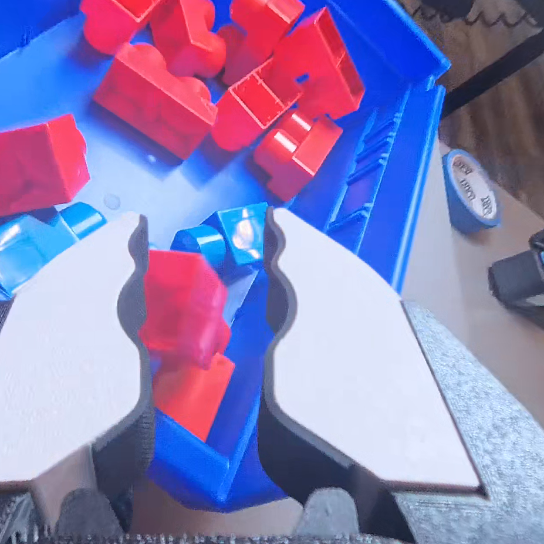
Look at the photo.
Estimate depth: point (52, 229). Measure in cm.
18.0

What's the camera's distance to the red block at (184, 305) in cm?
16.6

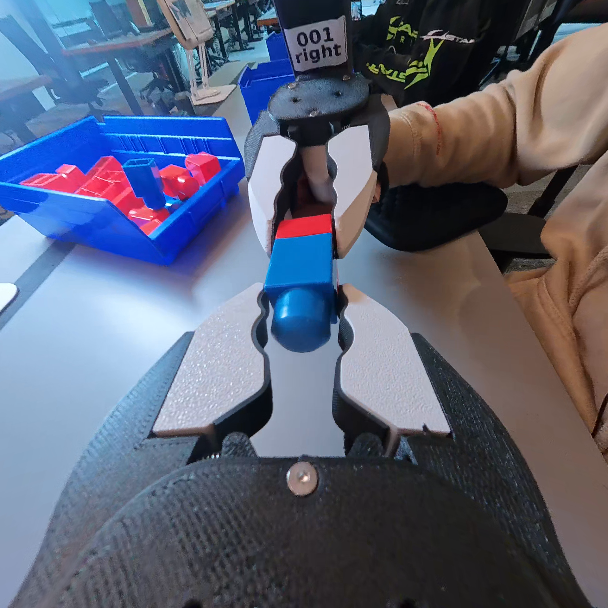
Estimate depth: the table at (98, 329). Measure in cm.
28.2

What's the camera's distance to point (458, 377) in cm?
7.7

